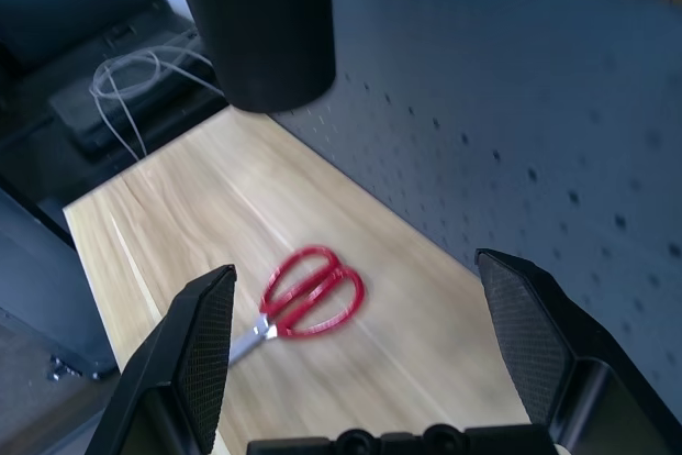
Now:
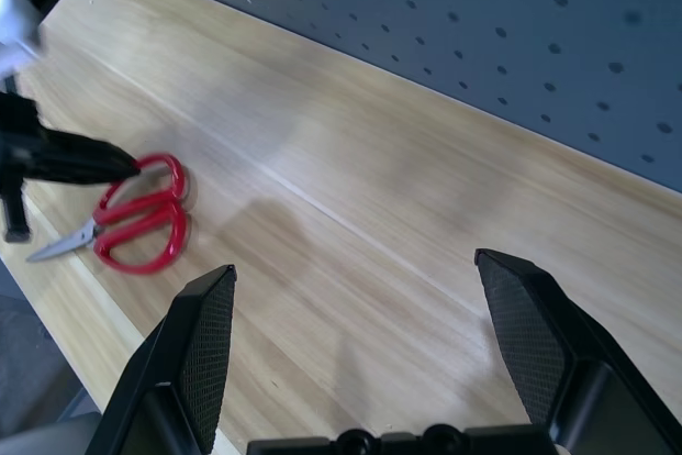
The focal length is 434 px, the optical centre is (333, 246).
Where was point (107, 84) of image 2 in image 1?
[227, 199]
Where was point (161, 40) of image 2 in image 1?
[280, 179]
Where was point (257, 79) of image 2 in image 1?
[352, 234]
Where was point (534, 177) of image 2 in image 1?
hidden
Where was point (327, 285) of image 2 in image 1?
[380, 420]
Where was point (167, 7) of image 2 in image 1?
[290, 156]
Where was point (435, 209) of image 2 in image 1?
[478, 381]
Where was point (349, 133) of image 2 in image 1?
[419, 300]
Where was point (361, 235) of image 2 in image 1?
[415, 386]
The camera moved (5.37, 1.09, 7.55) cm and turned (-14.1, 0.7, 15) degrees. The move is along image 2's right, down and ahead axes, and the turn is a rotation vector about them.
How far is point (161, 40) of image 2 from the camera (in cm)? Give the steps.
Same point in image 1: (280, 179)
Lens distortion: small
Corrected for the turn = (280, 179) rotated by (14.1, -0.7, -15) degrees = (240, 82)
Shift in x = 240 - 161 = 79 px
Pixels from centre = 240 - 333 = -93 px
Depth = (focal length * move right - pixels from centre * move ahead) / shift = (434 * 5.37 - (-93) * 7.55) / 79 = (2330.58 - (-702.15)) / 79 = 3032.73 / 79 = 38.4 cm
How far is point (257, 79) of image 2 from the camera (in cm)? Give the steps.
Same point in image 1: (352, 234)
Lens distortion: small
Corrected for the turn = (352, 234) rotated by (14.1, -0.7, -15) degrees = (329, 121)
Shift in x = 329 - 257 = 72 px
Pixels from centre = 329 - 333 = -4 px
Depth = (focal length * move right - pixels from centre * move ahead) / shift = (434 * 5.37 - (-4) * 7.55) / 72 = (2330.58 - (-30.2)) / 72 = 2360.78 / 72 = 32.8 cm
